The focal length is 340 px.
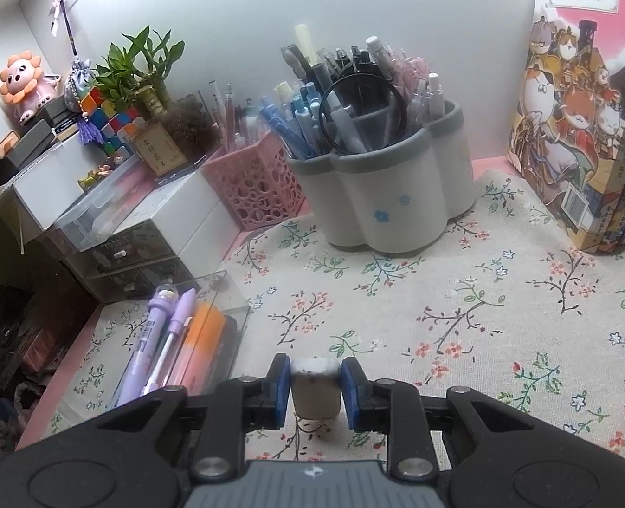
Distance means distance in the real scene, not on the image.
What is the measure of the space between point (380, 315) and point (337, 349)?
3.8 cm

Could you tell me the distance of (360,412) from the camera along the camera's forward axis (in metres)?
0.088

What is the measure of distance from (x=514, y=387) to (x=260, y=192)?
0.308 metres

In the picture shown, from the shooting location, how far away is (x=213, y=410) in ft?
0.244

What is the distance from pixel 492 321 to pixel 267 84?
0.317 m

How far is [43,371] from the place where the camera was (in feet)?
1.614

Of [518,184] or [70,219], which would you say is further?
[70,219]

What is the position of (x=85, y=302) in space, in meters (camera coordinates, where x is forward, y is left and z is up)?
(0.597, 0.469, -0.089)

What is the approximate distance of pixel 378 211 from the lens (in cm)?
24.7

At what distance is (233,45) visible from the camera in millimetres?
321

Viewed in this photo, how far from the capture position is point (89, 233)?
315mm

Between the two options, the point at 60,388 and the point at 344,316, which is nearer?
the point at 344,316

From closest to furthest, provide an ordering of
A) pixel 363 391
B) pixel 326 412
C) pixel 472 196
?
pixel 363 391, pixel 326 412, pixel 472 196

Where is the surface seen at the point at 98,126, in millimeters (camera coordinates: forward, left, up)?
(350, 265, 165)

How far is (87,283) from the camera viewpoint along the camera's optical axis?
0.425 metres

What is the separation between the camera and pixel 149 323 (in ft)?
0.754

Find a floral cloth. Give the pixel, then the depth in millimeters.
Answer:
(496,333), 182 millimeters

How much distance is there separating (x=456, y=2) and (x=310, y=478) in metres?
0.365
